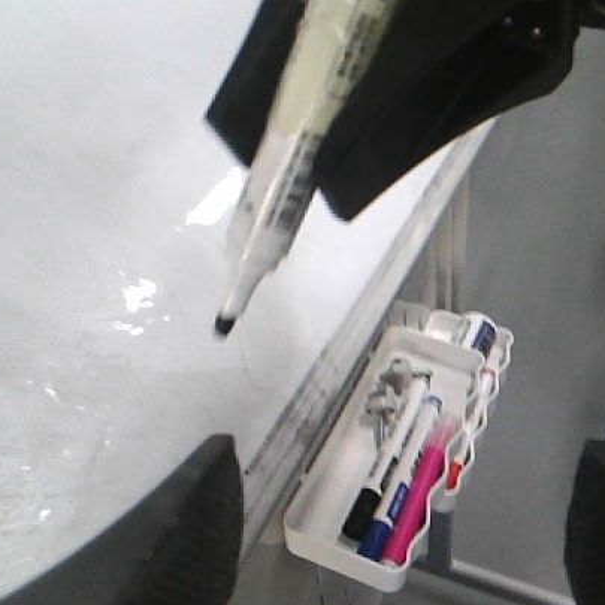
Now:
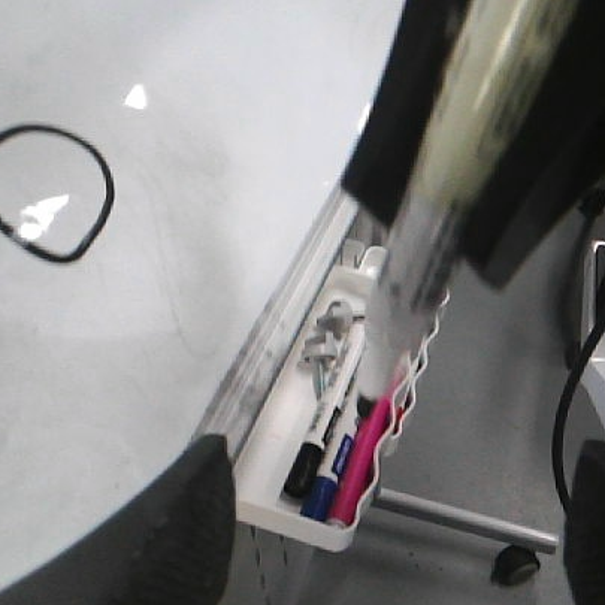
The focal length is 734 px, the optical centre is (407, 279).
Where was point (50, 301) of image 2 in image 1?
[142, 337]
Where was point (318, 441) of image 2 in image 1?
[376, 487]
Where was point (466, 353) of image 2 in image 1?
[543, 426]
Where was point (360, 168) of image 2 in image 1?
moved
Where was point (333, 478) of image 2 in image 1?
[388, 523]
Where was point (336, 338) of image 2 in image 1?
[396, 393]
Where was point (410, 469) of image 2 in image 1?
[483, 543]
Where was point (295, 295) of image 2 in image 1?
[349, 343]
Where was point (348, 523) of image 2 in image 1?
[400, 564]
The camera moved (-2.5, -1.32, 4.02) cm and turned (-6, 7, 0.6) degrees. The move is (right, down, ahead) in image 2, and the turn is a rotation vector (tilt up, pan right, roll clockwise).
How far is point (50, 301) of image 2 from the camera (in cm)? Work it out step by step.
Same point in image 1: (142, 337)
Lens distortion: small
Without the rotation = (142, 337) rotated by (6, -7, -0.6) degrees = (37, 264)
Parallax in y = 264 - 301 = -37 px
Pixels from centre = 264 - 279 = -15 px
Depth = (focal length * move down - pixels from centre * move ahead) / parallax = (734 * (-1.32) - (-15) * 4.02) / (-37) = (-968.88 - (-60.3)) / (-37) = -908.58 / (-37) = 24.6 cm
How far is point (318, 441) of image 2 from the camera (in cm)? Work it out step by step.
Same point in image 1: (376, 487)
Lens distortion: small
Without the rotation = (376, 487) rotated by (6, -7, -0.6) degrees = (289, 409)
Parallax in y = 409 - 441 = -32 px
Pixels from centre = 409 - 279 = 130 px
Depth = (focal length * move down - pixels from centre * move ahead) / parallax = (734 * (-1.32) - 130 * 4.02) / (-32) = (-968.88 - 522.6) / (-32) = -1491.48 / (-32) = 46.6 cm
